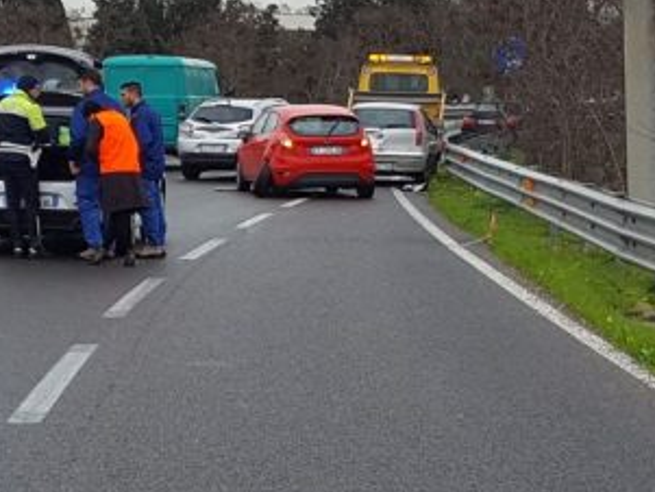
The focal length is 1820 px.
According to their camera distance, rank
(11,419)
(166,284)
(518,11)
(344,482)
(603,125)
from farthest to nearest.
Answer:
1. (518,11)
2. (603,125)
3. (166,284)
4. (11,419)
5. (344,482)

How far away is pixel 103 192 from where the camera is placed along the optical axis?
58.4ft

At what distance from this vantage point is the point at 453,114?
207 feet

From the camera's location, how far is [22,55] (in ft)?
89.0

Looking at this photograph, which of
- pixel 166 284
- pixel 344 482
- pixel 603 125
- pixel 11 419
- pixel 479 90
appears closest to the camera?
pixel 344 482

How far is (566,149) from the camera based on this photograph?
28.3 m

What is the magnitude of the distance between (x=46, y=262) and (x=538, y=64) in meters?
13.3

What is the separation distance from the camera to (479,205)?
28799 mm

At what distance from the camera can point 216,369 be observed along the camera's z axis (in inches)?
433

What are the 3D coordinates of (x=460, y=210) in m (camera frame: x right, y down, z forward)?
(2.06, -0.56, 28.32)

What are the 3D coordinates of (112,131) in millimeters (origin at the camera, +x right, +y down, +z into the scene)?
(-2102, -1115, 17689)

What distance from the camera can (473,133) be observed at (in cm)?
4465

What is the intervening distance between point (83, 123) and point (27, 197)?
4.21ft

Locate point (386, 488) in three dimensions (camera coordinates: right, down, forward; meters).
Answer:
(0.24, 1.01, 7.60)

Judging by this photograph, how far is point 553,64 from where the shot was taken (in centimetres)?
2859

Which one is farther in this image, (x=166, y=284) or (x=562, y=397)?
(x=166, y=284)

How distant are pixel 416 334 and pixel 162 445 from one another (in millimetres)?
4631

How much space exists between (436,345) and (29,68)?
55.2ft

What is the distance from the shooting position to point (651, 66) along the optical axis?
1632cm

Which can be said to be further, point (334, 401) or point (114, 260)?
point (114, 260)

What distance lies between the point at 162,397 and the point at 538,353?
3.10m

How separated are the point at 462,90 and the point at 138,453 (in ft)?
204
